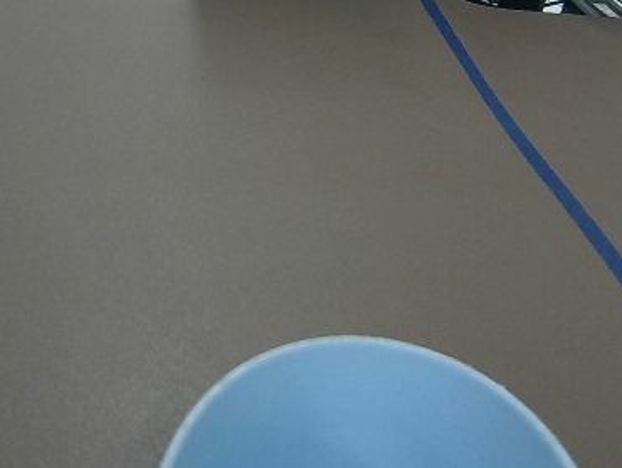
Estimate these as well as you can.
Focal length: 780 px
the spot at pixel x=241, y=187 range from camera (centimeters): 34
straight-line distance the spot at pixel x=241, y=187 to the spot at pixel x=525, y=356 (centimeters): 14
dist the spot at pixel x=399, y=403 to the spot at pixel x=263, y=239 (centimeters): 14
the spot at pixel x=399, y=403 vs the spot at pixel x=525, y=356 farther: spot at pixel x=525, y=356
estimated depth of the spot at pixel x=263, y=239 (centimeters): 31
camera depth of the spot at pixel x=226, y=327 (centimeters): 27
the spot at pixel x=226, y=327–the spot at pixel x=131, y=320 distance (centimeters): 3
